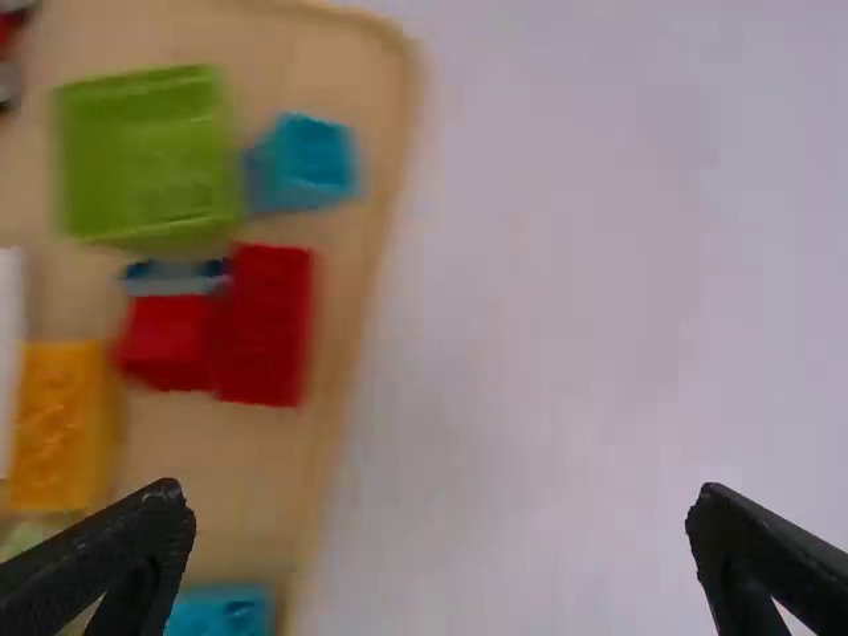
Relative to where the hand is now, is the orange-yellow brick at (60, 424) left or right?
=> left
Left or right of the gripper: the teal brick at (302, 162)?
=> left
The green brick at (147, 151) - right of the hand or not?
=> No.
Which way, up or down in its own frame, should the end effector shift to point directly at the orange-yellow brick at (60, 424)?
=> down
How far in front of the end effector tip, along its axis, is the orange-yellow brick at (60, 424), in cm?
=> 9.5
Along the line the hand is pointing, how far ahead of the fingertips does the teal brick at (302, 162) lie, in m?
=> 0.151
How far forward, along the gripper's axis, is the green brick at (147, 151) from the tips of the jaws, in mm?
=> 156
